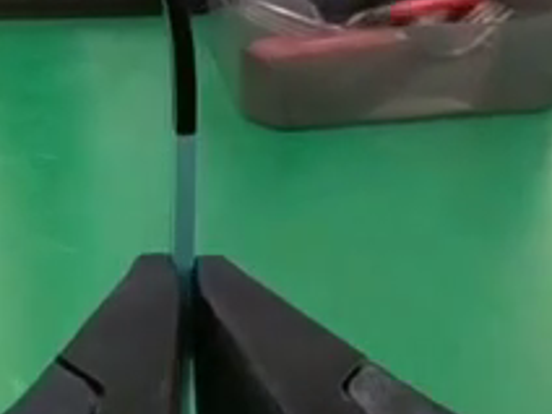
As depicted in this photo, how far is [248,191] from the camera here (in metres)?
0.40

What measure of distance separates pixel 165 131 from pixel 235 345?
0.36m

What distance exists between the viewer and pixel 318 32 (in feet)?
1.41

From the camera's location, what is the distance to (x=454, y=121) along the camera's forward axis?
18.41 inches

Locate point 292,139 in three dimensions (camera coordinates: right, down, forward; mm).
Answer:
(7, -35, 440)

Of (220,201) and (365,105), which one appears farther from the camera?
(365,105)

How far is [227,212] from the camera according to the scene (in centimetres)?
38.8

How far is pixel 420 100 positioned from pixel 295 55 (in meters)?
0.07

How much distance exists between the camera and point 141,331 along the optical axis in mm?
82

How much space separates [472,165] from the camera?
1.429 ft

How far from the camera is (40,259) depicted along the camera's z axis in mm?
349

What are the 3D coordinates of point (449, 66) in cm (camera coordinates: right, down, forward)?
(8.6, -7.2, 45.0)

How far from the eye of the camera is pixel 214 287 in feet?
0.32

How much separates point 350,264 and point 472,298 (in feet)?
0.16

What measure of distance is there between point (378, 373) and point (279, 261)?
288mm

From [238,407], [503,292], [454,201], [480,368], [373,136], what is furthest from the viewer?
[373,136]

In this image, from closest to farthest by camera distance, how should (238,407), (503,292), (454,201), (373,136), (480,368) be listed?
(238,407) < (480,368) < (503,292) < (454,201) < (373,136)

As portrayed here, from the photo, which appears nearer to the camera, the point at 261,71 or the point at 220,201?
the point at 220,201

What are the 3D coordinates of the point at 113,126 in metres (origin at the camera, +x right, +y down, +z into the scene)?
(-0.085, -0.042, 0.434)

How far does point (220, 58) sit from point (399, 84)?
100mm

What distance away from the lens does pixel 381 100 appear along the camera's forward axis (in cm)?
45.1

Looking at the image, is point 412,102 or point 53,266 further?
point 412,102

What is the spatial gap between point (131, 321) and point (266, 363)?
0.050ft
